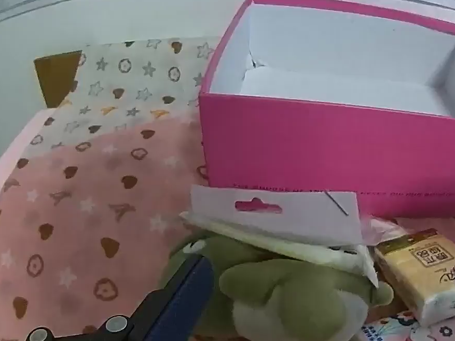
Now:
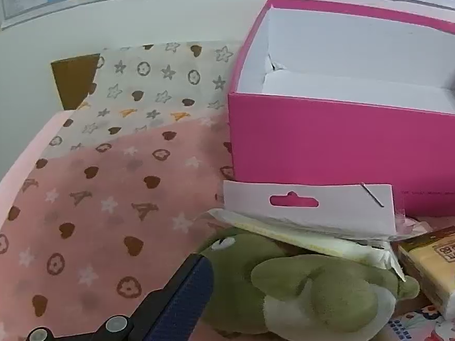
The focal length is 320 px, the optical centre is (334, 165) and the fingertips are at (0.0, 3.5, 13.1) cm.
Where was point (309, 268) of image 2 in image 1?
[278, 274]
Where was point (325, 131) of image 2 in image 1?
[298, 132]
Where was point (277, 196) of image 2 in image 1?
[242, 202]
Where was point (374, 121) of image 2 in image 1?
[349, 121]
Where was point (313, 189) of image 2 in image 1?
[277, 196]
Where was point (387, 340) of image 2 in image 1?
out of view
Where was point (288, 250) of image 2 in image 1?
[258, 254]
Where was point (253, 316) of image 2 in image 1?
[224, 322]
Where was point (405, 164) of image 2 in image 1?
[384, 166]
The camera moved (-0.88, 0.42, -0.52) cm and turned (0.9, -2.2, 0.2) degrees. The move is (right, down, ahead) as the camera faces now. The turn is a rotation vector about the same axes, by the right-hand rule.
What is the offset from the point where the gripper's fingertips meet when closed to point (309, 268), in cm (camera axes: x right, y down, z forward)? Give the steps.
Match in image 1: (278, 274)
Lens distortion: too large to triangulate
Estimated depth ≈ 15.0 cm
Right of the camera ≈ -1.2 cm
Down from the camera ≈ 5.0 cm
Offset = (right, down, depth) - fingertips = (-1.2, 5.0, 15.0) - (0.0, 3.5, 13.1) = (-1.2, 1.5, 1.9) cm
Between the fingers? no
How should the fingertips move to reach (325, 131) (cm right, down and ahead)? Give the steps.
Match in image 1: (298, 132)
Lens distortion: small
Corrected for the turn = (298, 132) rotated by (-0.9, 2.2, -0.2) degrees = (310, 137)
Parallax in x = 310 - 325 = -15 px
Pixels from centre = 310 - 334 = -24 px
Depth = (focal length * move right - pixels from centre * move ahead) / parallax = (320 * (-0.88) - (-24) * (-0.52)) / (-15) = (-281.6 - 12.48) / (-15) = -294.08 / (-15) = 19.6 cm
Right of the camera = (x - centre x) * depth / focal length = (325 - 334) * 19.6 / 320 = -0.6 cm
Down from the camera = (y - centre y) * depth / focal length = (131 - 165) * 19.6 / 320 = -2.1 cm
Offset = (right, down, depth) - fingertips = (-0.6, -2.1, 19.6) - (0.0, 3.5, 13.1) = (-0.6, -5.6, 6.5) cm
Between the fingers? no
